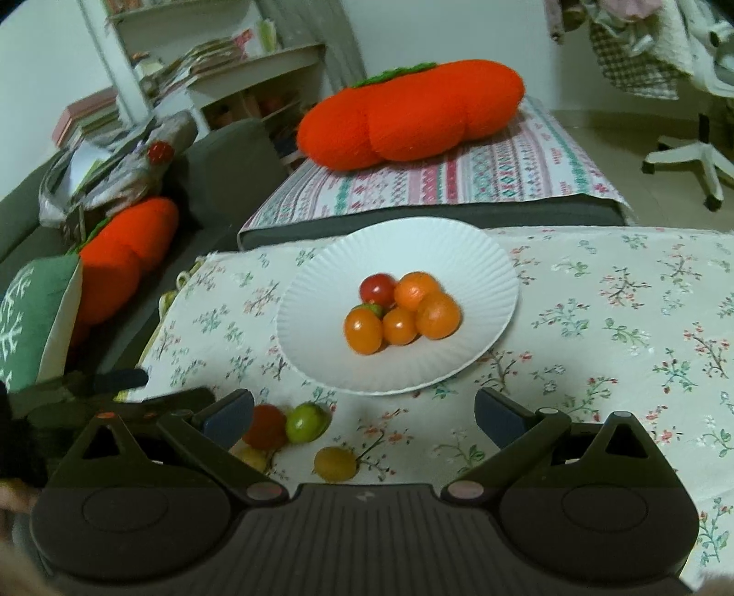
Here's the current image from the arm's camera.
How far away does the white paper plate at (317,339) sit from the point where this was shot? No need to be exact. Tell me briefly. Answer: Depth: 30 centimeters.
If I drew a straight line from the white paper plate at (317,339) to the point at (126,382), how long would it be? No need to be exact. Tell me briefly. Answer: It comes to 17 centimeters.
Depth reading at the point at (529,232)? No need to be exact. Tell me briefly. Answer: About 35 centimeters from the camera.
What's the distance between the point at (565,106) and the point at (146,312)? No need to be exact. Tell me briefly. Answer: Close to 192 centimeters.
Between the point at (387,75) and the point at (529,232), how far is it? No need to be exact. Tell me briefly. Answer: Straight line: 29 centimeters.
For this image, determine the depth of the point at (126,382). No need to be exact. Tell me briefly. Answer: The point at (126,382) sits about 22 centimeters away.
